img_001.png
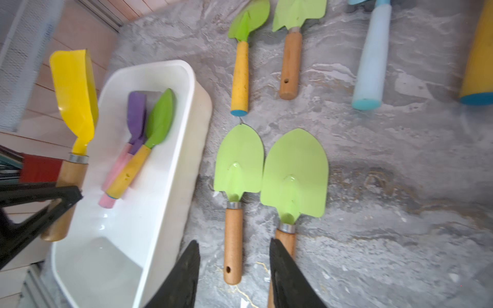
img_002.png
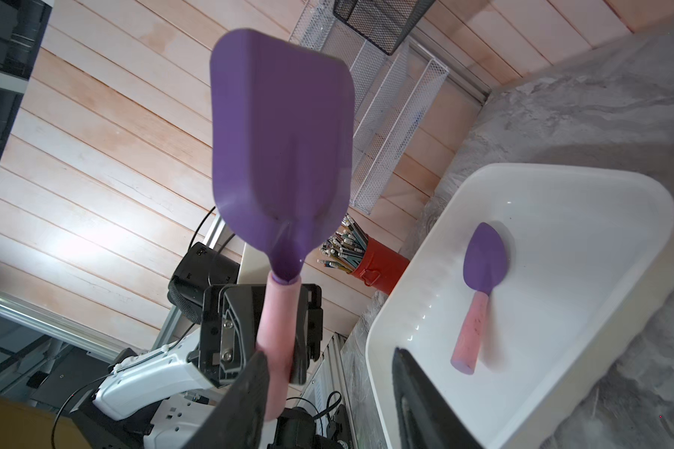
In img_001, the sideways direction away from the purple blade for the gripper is right.
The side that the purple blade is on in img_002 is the right.
